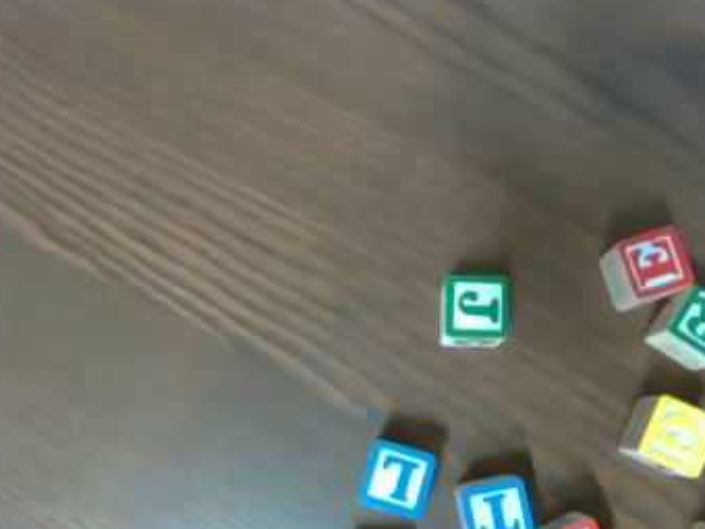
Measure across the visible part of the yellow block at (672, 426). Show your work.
Physical size ≈ 3.3 cm
Edge pixels: (657, 467), (683, 401)
Apparent size = sqrt((683 - 657)^2 + (467 - 401)^2) = 71 px
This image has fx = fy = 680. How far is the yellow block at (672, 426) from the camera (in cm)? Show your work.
Depth = focal length * physical size / apparent size = 680 * 3.3 / 71 = 31.6 cm
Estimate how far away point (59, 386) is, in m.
0.35
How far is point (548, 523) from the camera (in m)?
0.33
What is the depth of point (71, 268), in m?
0.36
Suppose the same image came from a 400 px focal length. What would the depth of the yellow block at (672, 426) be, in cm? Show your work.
Depth = focal length * physical size / apparent size = 400 * 3.3 / 71 = 18.6 cm
